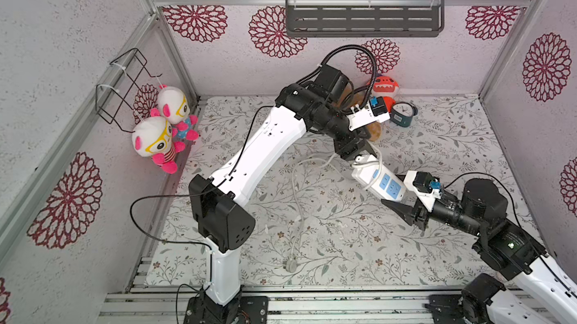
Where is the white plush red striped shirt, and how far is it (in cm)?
(152, 137), 86.2 cm
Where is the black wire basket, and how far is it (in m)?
(114, 96), 0.764 m
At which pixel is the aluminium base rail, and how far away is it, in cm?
(142, 311), 77.8 cm
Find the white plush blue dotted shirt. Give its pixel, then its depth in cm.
(173, 105), 94.9 cm
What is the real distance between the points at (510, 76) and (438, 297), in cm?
81.7
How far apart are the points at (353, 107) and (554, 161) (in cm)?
69.1
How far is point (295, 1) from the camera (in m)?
0.945
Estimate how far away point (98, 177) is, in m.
0.762
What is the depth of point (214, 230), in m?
0.509
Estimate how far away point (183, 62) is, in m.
1.143
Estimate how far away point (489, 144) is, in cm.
108.8
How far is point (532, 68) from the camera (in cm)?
100.2
